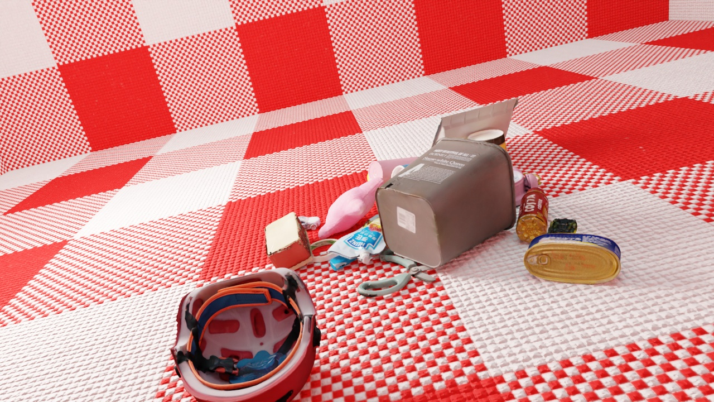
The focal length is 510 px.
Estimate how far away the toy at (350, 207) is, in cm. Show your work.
Edge pixels: (318, 236), (382, 179)
Physical size across the line of sight ≈ 20.8 cm
Size in pixels = √((382 − 318)² + (236 − 179)²) = 86 px
Distance from the camera = focal length × physical size / size in pixels = 510 × 20.8 / 86 = 123.3 cm
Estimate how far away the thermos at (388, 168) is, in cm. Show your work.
Edge pixels: (370, 163), (416, 158)
Physical size across the line of sight ≈ 12.7 cm
Size in pixels = √((416 − 370)² + (163 − 158)²) = 46 px
Distance from the camera = focal length × physical size / size in pixels = 510 × 12.7 / 46 = 140.8 cm
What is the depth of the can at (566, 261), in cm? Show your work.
Edge pixels: (523, 258), (620, 258)
Physical size across the line of sight ≈ 16.3 cm
Size in pixels = 620 − 523 = 97 px
Distance from the camera = focal length × physical size / size in pixels = 510 × 16.3 / 97 = 85.7 cm
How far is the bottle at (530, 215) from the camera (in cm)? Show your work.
Edge pixels: (534, 187), (530, 242)
Physical size across the line of sight ≈ 11.3 cm
Size in pixels = √((534 − 530)² + (242 − 187)²) = 55 px
Distance from the camera = focal length × physical size / size in pixels = 510 × 11.3 / 55 = 104.8 cm
